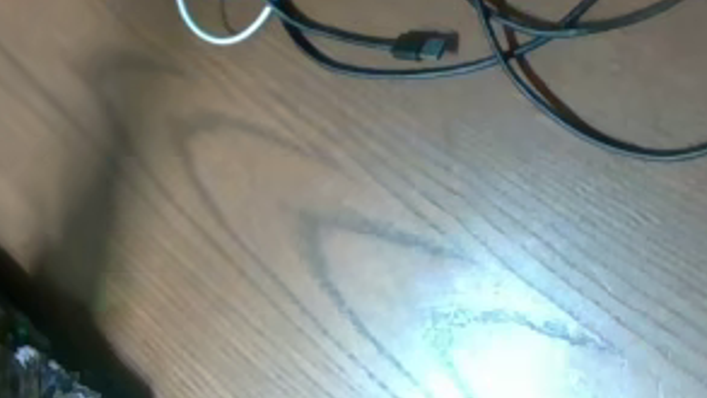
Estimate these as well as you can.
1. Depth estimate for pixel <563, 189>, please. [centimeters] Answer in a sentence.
Looking through the camera, pixel <563, 189> is about 38.1 cm away.
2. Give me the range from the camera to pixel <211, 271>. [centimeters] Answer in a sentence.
Seen from the camera, pixel <211, 271> lies at a depth of 49.7 cm.
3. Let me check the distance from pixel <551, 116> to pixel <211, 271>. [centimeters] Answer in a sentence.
The distance of pixel <551, 116> from pixel <211, 271> is about 23.5 cm.
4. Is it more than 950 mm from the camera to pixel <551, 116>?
no
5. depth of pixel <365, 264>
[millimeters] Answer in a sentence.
The z-distance from the camera to pixel <365, 264> is 440 mm.
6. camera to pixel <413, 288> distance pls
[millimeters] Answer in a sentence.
The range from the camera to pixel <413, 288> is 425 mm.
